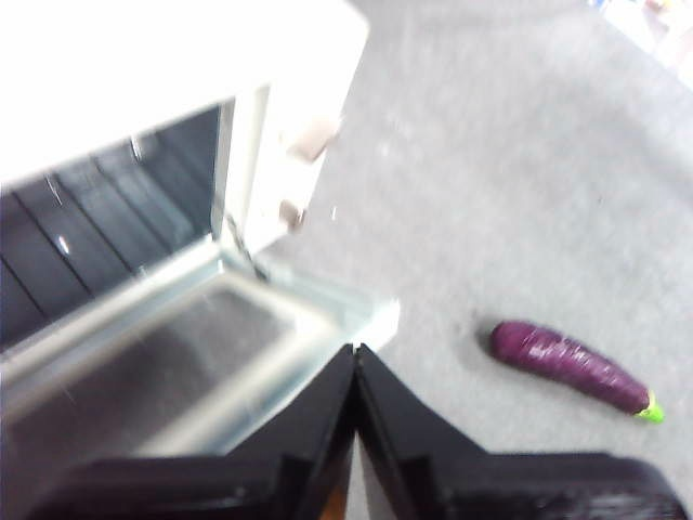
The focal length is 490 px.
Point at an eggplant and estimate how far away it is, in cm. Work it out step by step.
Position in the image: (531, 347)
Edges: (492, 331), (654, 398)
Apparent size = √((654 − 492)² + (398 − 331)²) = 175 px
True size ≈ 15.6 cm
Depth = focal length × true size / apparent size = 490 × 15.6 / 175 = 43.7 cm
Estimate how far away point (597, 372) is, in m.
0.418
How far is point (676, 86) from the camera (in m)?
0.753
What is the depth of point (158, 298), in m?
0.331
